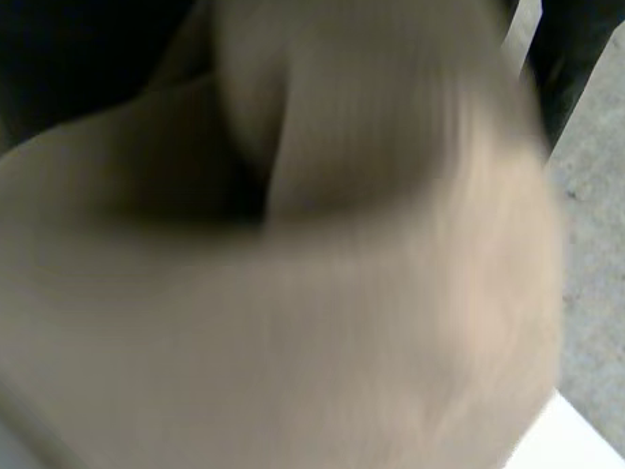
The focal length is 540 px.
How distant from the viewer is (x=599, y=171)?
0.592m

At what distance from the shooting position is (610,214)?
1.922 feet

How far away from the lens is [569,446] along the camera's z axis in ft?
1.394

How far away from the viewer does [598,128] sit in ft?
1.951

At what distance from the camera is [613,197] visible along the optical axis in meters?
0.585

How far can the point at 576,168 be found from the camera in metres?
0.602

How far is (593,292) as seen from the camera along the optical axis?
0.590 metres

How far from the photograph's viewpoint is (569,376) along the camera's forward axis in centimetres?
59.5

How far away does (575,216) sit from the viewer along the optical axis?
60.1 cm
